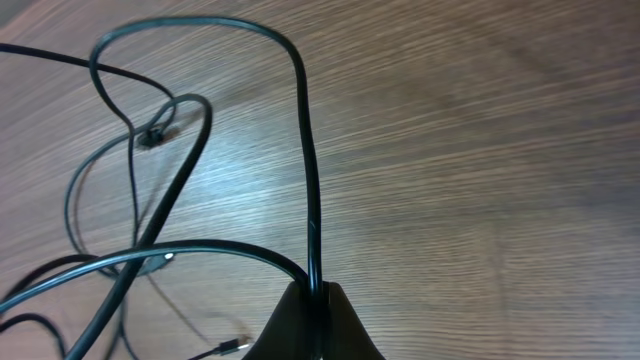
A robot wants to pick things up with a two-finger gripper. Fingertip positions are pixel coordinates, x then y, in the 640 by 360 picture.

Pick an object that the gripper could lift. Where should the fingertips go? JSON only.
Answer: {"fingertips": [[278, 66], [305, 32]]}

